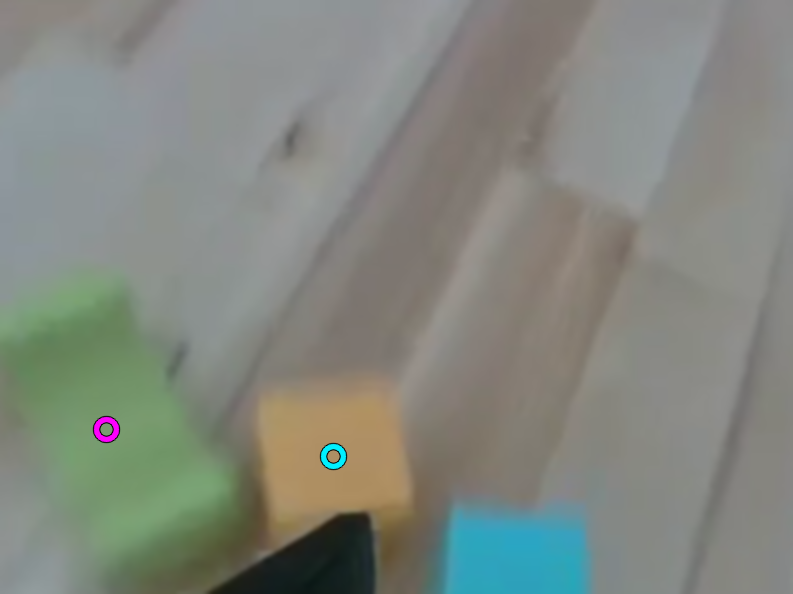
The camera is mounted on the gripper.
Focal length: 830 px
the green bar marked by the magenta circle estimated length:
6.3 cm.
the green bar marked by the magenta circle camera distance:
17.7 cm.
